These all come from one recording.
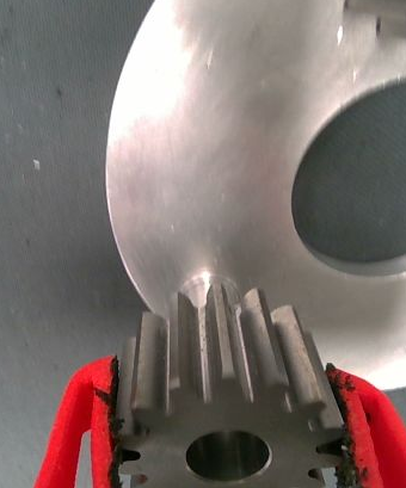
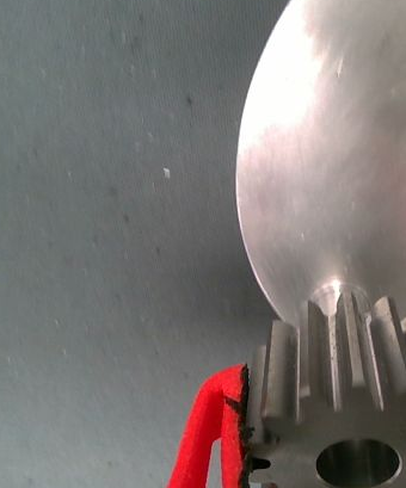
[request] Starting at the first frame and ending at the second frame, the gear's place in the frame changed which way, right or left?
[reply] right
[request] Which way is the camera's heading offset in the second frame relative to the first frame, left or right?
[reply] left
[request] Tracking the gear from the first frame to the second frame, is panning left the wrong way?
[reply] yes
